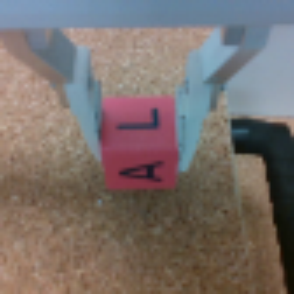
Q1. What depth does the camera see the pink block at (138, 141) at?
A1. 17.4 centimeters.

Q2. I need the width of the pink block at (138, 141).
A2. 3.5 centimeters.

